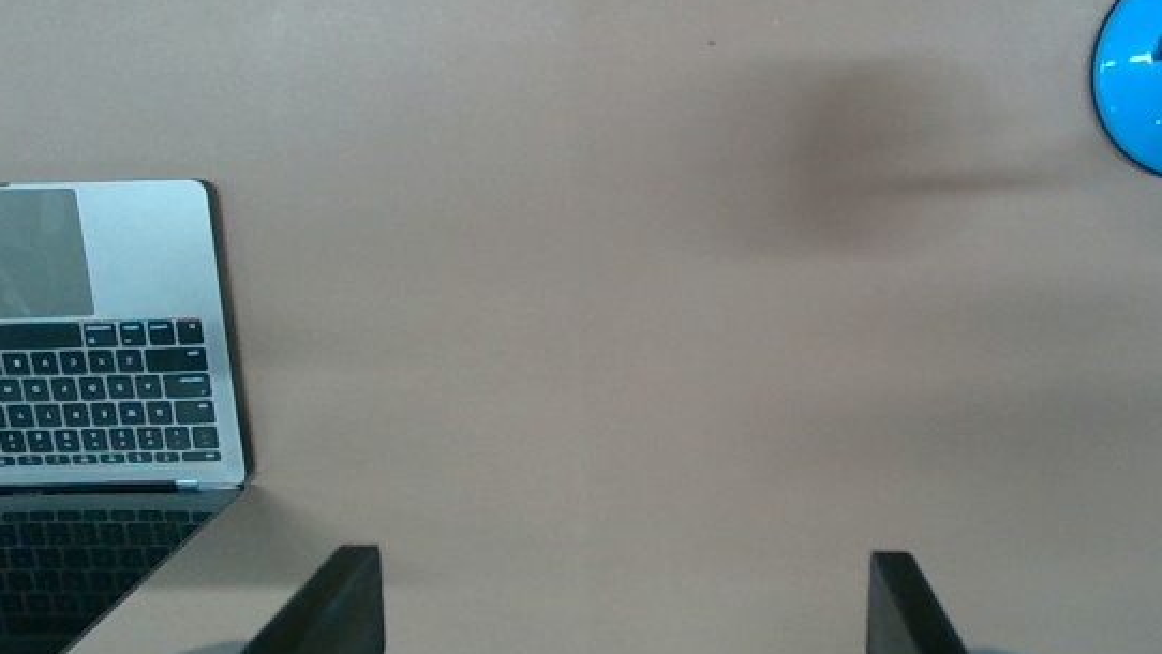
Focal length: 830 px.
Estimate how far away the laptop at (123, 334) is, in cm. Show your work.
Actual span ≈ 25.4 cm
Edge pixels: (123, 183), (123, 597)
Apparent span = 597 - 183 = 414 px
Depth = focal length * actual span / apparent span = 830 * 25.4 / 414 = 50.9 cm
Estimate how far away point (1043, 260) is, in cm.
54.5
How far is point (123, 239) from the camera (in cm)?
53.6
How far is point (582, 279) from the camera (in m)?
0.548
